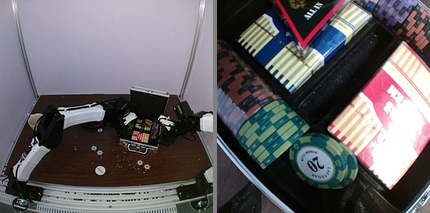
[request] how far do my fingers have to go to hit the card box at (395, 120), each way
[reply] 5.8 cm right, 4.6 cm up and 1.4 cm forward
